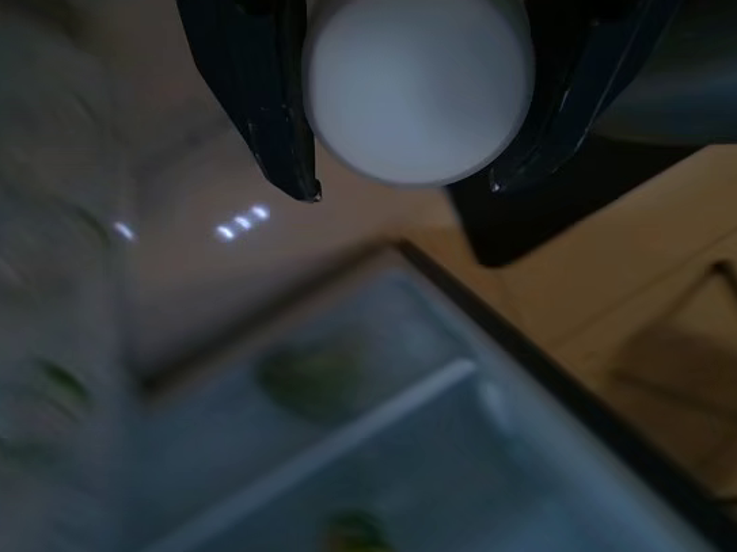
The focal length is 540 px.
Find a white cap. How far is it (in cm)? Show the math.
Pixel: (418, 79)
Opposite edges: (304, 79), (532, 79)
Size in the image = 532 - 304 = 228 px
True size ≈ 3.2 cm
Distance = focal length · true size / size in the image = 540 · 3.2 / 228 = 7.6 cm
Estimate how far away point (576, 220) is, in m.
0.837
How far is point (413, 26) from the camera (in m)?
0.072
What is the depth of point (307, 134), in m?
0.090
